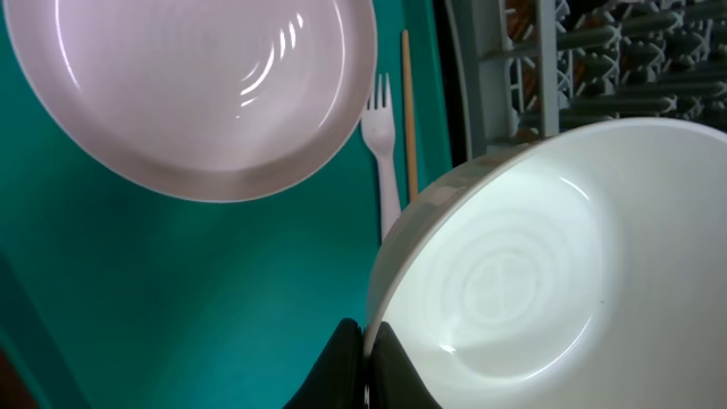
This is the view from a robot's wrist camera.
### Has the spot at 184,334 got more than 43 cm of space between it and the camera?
no

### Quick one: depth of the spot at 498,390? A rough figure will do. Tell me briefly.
Approximately 14 cm.

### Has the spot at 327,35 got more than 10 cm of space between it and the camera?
yes

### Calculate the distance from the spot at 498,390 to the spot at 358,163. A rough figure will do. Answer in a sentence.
I'd say 17 cm.

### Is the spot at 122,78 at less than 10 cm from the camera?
no

